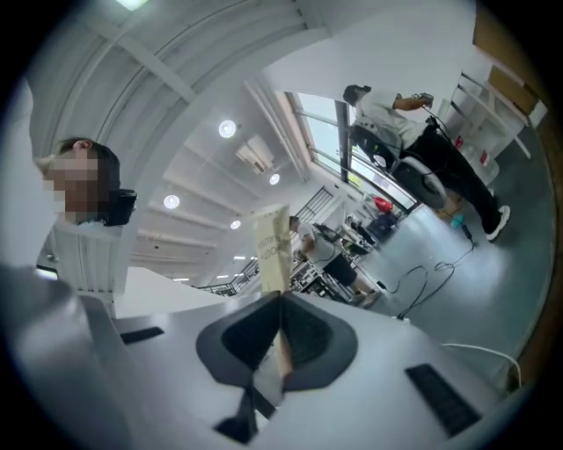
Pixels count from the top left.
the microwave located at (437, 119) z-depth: microwave not visible
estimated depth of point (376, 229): 4.92 meters
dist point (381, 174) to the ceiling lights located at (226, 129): 4.76 meters
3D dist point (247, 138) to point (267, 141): 0.96 meters
